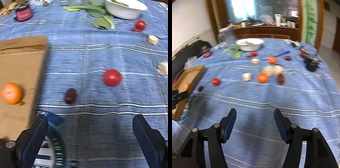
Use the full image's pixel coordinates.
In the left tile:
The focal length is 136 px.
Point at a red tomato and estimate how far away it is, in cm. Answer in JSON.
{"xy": [112, 77], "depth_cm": 22.6}
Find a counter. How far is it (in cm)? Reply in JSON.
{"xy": [113, 54], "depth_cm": 28.8}
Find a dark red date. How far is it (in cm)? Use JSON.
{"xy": [70, 96], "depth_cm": 21.0}
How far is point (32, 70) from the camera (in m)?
0.256
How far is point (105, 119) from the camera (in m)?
0.197
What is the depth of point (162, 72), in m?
0.253
